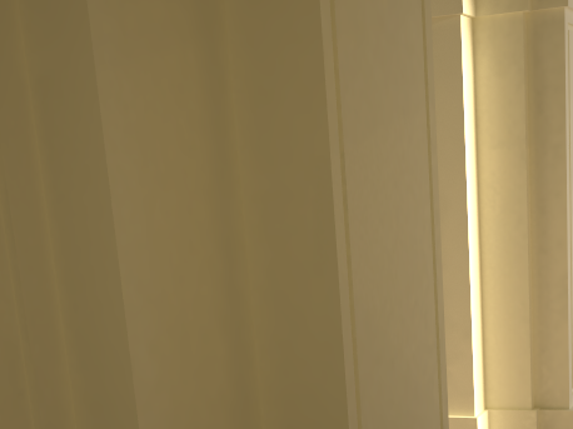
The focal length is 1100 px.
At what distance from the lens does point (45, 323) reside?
169 inches

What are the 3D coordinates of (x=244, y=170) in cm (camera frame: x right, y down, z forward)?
(-19, -19, 511)

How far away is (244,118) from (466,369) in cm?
454

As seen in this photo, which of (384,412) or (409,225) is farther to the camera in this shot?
(409,225)

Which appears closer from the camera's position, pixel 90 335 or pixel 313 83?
pixel 90 335

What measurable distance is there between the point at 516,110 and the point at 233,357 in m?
4.75

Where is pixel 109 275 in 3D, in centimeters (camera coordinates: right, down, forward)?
(-67, 23, 427)

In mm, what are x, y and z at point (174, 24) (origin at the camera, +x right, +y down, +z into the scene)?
(-442, -734, 4724)

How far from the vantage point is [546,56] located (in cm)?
898

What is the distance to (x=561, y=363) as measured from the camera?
9.02 m

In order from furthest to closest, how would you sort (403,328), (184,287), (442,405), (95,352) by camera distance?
1. (442,405)
2. (403,328)
3. (184,287)
4. (95,352)

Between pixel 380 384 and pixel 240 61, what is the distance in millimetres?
1613

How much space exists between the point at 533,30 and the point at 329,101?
4528 mm

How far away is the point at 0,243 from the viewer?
4.18 meters

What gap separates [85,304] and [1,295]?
33 cm

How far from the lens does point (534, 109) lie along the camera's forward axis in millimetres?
9032

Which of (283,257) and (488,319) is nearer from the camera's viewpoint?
(283,257)

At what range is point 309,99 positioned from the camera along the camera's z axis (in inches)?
195

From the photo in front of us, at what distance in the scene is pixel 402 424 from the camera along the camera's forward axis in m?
5.56

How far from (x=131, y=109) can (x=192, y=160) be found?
1.44 feet

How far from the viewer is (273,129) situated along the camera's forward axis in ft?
16.5

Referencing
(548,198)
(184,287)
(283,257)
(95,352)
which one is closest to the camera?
(95,352)

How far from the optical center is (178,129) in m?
4.69
